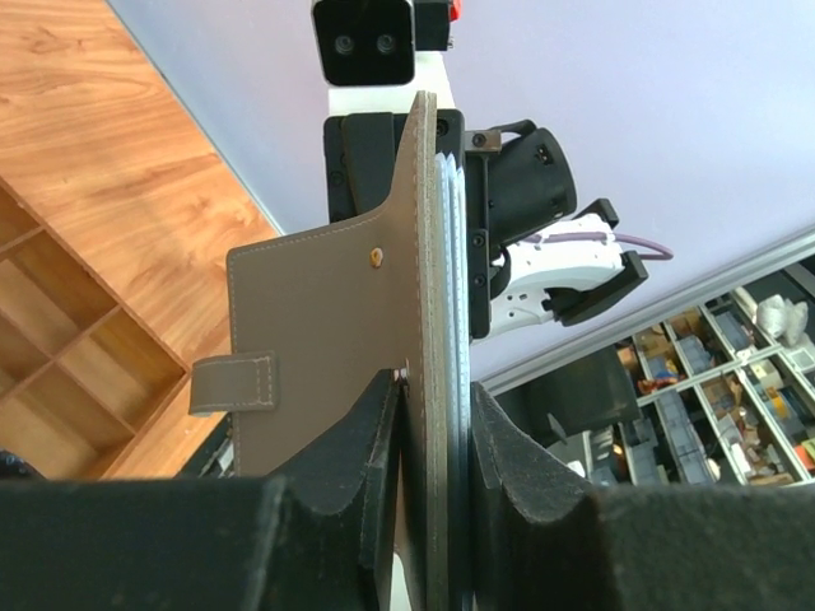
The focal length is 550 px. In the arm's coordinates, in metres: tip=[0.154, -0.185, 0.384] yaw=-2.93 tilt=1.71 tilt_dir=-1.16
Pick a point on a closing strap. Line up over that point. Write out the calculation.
Closing strap: pixel (233, 378)
Where the gripper would land: left of the picture
Gap right in the picture ≈ -0.019 m (measured in the arm's xy plane; from this camera angle, the point appears right of the landing spot)
Gap up in the picture ≈ 0.029 m
Picture right, in the arm's axes = (cos(yaw), sin(yaw)) = (cos(-2.93), sin(-2.93)) = (-0.978, -0.210)
Picture up, in the arm's axes = (-sin(yaw), cos(yaw)) = (0.210, -0.978)
Move = gap right · picture right + gap up · picture up = -0.019 · (-0.978, -0.210) + 0.029 · (0.210, -0.978) = (0.025, -0.024) m
New position = tip + move = (0.154, -0.185) + (0.025, -0.024) = (0.179, -0.209) m
Length of the move = √(0.025² + (-0.024)²) = 0.035 m
Lined up before moving (within 0.02 m)? 0.035 ≥ 0.02, so no
